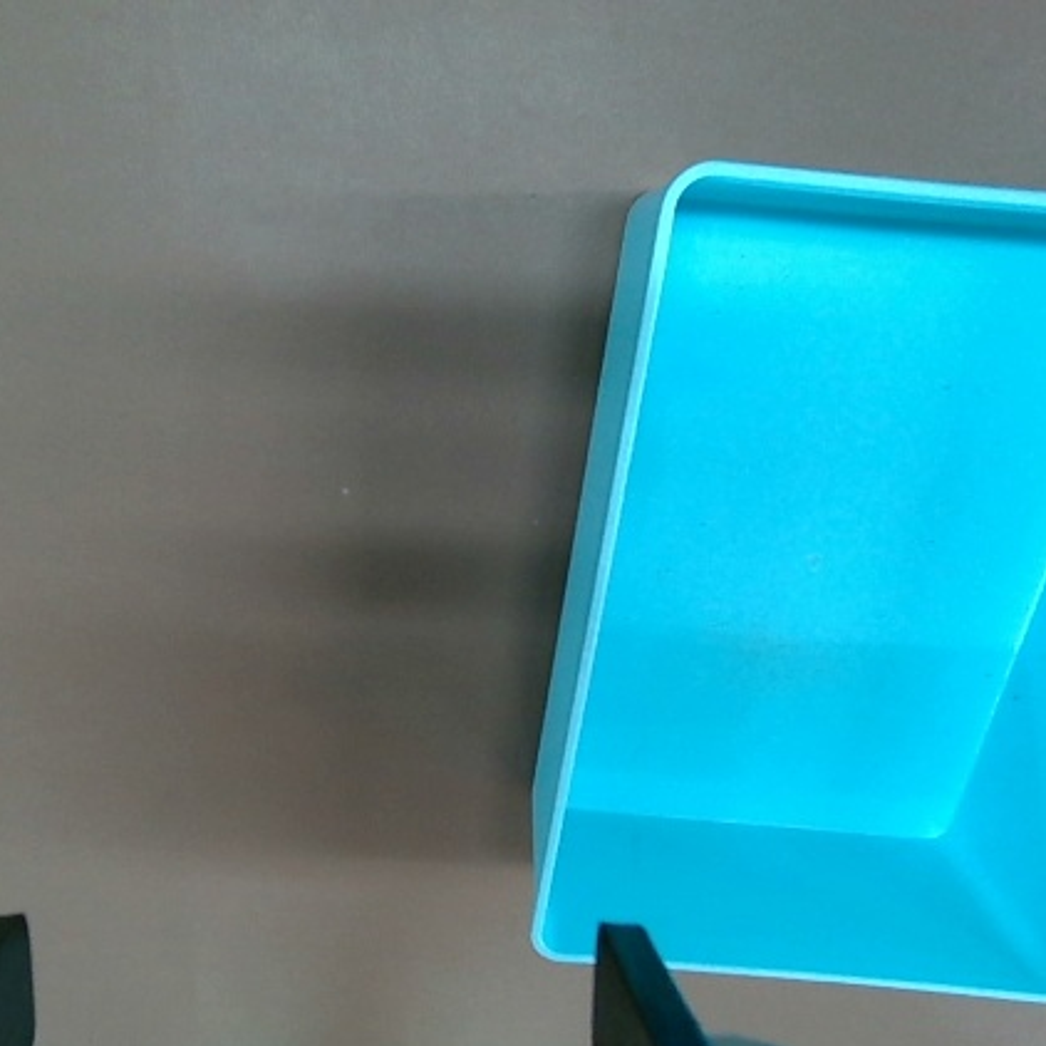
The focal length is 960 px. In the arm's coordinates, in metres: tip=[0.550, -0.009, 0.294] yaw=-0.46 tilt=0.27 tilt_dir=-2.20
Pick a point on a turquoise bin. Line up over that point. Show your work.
Turquoise bin: at (856, 744)
Spot straight below the gripper: (383, 486)
Gap right in the image: about 0.236 m
Gap up in the image: about -0.134 m
Image right, in the arm's axes = (cos(yaw), sin(yaw)) = (cos(-0.46), sin(-0.46)) = (0.896, -0.444)
Image up, in the arm's axes = (-sin(yaw), cos(yaw)) = (0.444, 0.896)
Move = gap right * image right + gap up * image up = 0.236 * (0.896, -0.444) + (-0.134) * (0.444, 0.896) = (0.152, -0.225) m
Target = tip + move = (0.550, -0.009) + (0.152, -0.225) = (0.702, -0.234) m
Length of the move = sqrt(0.152^2 + (-0.225)^2) = 0.272 m
Lined up to begin with (within 0.02 m)? 0.272 >= 0.02, so no
